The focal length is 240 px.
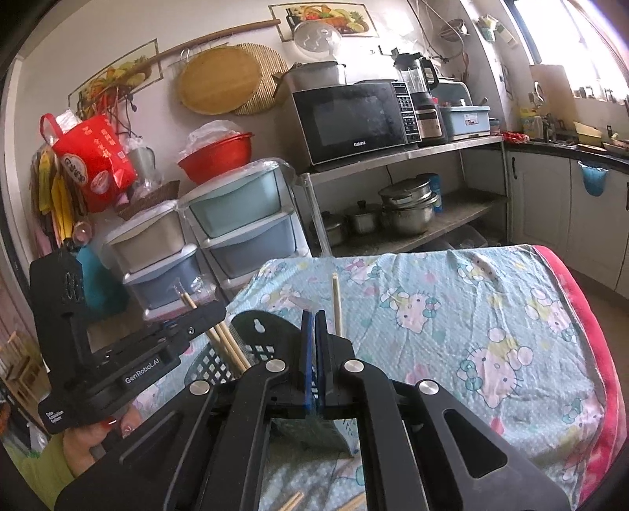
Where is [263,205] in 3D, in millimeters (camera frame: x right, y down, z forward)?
(-154, -170, 748)

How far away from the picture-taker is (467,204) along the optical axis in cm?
107.5

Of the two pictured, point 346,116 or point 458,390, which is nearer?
point 458,390

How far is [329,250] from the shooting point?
2.593 feet

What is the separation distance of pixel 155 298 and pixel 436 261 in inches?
35.68

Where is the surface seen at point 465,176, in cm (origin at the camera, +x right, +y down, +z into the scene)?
(101.1, -54.1, 129.9)

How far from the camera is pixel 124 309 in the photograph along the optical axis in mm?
936

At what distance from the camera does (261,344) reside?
0.807 feet

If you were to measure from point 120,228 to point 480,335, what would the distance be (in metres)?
0.97

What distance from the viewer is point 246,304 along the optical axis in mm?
535

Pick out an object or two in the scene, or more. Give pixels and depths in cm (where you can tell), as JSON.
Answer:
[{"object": "black perforated utensil holder", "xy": [220, 366]}, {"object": "microwave", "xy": [350, 118], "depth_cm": 69.6}, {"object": "upright chopstick", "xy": [336, 303]}]

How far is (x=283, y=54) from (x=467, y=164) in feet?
4.13

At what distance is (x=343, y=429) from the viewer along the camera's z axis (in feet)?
0.57

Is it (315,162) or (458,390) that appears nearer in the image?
(458,390)

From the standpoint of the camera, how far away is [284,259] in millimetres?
701

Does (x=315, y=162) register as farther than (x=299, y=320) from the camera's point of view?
Yes

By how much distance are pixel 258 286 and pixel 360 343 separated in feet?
1.13

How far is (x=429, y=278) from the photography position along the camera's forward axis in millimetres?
436
